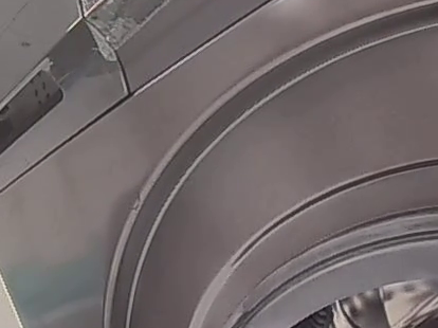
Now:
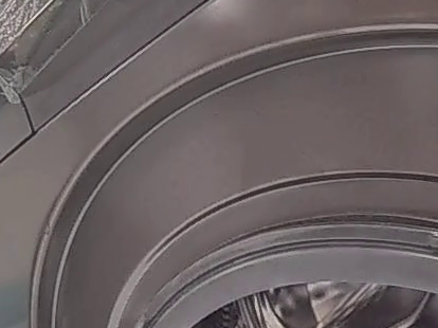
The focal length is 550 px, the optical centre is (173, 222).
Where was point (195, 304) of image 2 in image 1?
[306, 295]
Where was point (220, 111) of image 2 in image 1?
[360, 75]
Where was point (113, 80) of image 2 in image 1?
[233, 36]
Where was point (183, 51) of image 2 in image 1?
[323, 3]
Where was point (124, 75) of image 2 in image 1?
[247, 30]
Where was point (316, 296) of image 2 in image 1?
[391, 297]
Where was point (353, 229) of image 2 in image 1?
out of view
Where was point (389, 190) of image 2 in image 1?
out of view
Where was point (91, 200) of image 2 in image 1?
[190, 173]
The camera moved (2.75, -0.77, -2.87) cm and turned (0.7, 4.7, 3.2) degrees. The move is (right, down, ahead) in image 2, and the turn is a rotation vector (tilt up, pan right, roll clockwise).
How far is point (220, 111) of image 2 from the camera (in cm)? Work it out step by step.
Match in image 1: (360, 75)
Lens distortion: too large to triangulate
Depth ≈ 21.2 cm
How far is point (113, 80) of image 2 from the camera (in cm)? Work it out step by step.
Match in image 1: (233, 36)
Lens distortion: too large to triangulate
Depth ≈ 23.0 cm
